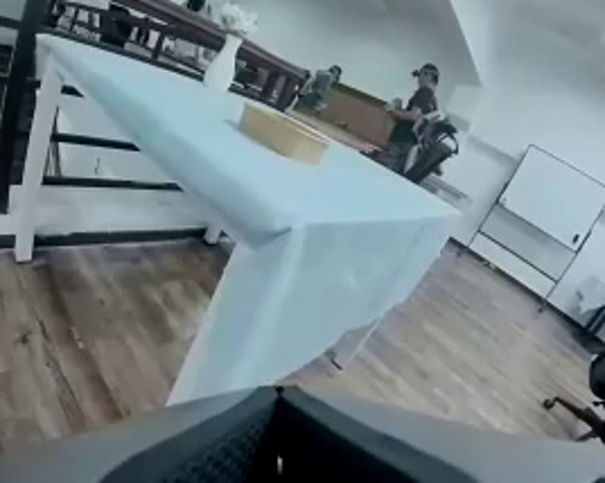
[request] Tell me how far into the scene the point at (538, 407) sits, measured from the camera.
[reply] Around 175.7 centimeters
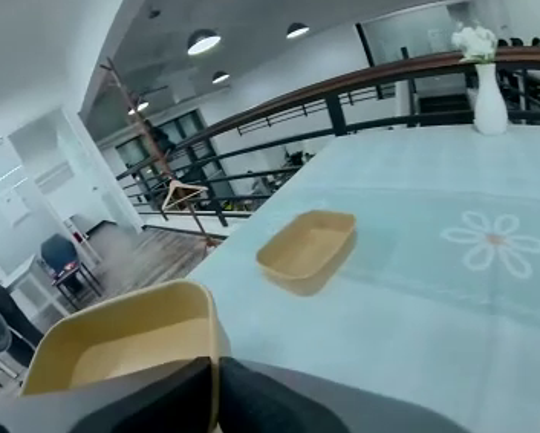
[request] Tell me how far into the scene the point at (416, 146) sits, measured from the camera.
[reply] Around 67.3 centimeters
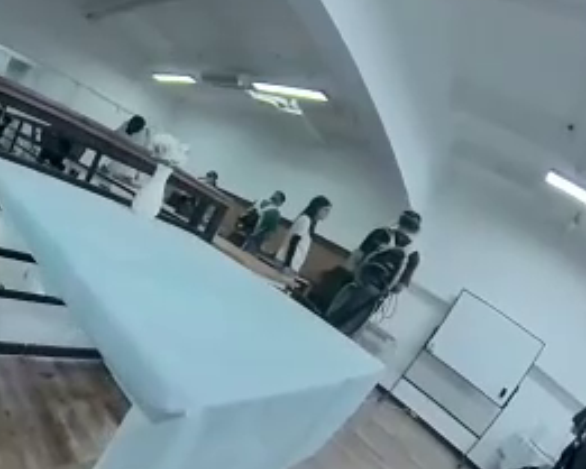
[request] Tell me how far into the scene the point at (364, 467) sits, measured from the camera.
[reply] Around 209.8 centimeters
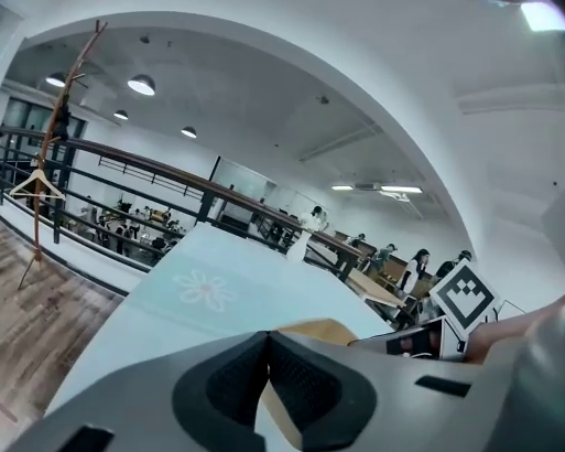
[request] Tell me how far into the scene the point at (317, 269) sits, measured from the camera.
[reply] Around 112.4 centimeters
